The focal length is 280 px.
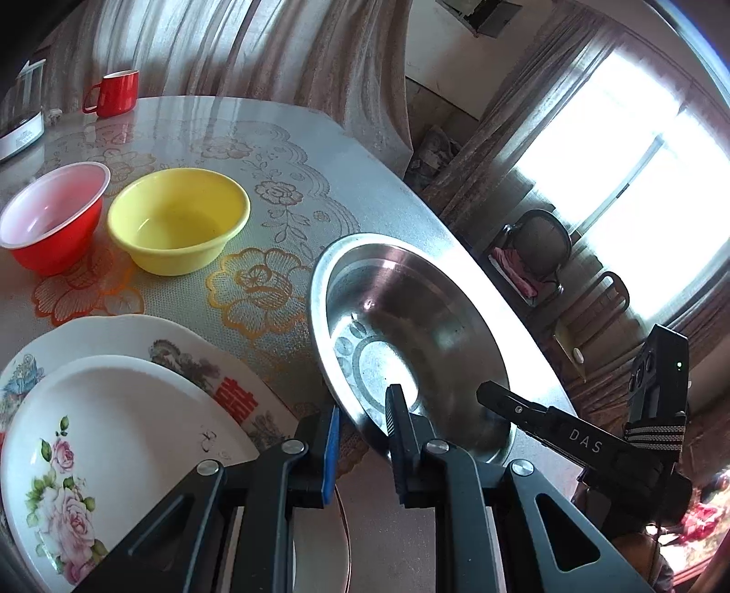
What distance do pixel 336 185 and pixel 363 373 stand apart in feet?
0.941

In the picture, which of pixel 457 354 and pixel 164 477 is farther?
pixel 457 354

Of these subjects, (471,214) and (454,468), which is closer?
(454,468)

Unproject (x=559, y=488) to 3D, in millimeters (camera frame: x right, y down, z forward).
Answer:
(233, 201, 224)

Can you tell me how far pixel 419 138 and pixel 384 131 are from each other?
2.842ft

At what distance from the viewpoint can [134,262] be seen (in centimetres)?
16.0

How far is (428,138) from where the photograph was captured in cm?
205.3

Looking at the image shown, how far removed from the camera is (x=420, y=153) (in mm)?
2106

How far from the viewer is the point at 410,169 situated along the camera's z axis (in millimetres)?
2182

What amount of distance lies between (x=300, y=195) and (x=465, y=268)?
0.248 metres

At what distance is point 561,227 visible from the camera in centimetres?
149.6

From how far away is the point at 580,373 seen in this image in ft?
4.353

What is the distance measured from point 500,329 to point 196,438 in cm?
34.6

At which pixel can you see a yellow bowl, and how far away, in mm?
[177, 223], 194 mm

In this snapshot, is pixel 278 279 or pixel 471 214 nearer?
pixel 278 279

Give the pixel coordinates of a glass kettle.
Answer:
(19, 110)

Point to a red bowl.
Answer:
(52, 214)

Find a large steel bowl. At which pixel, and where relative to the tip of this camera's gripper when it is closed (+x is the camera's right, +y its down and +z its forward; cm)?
(411, 337), offset (3.9, -2.0, 8.7)

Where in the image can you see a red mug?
(113,93)

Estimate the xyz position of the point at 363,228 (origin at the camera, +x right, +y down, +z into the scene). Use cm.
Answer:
(0.2, -10.7, 32.1)

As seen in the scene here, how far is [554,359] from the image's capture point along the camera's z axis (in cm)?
142.5

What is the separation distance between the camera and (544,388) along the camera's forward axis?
0.309 m
